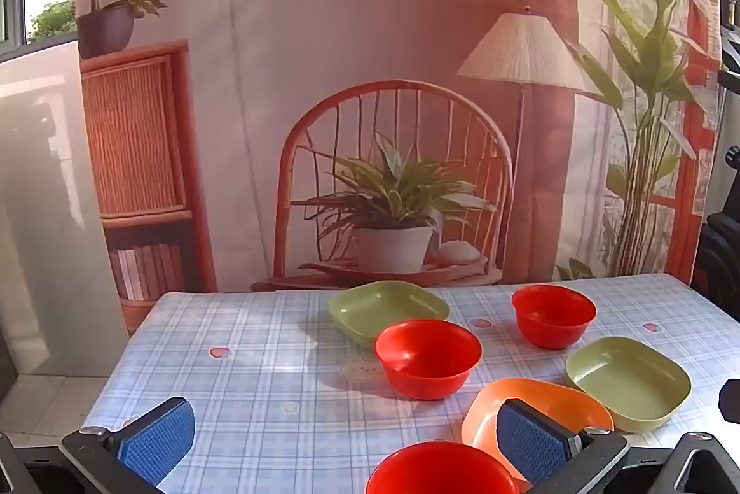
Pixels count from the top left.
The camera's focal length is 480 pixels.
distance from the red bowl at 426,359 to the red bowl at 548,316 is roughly 21.0 cm
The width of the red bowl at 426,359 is 11.2 cm.
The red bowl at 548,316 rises 5.0 cm from the tabletop.
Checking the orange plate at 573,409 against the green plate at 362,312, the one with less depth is the orange plate.
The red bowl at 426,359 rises 4.8 cm from the tabletop.
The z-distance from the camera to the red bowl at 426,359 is 55.6 cm.
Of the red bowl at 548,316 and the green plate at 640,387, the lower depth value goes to the green plate.
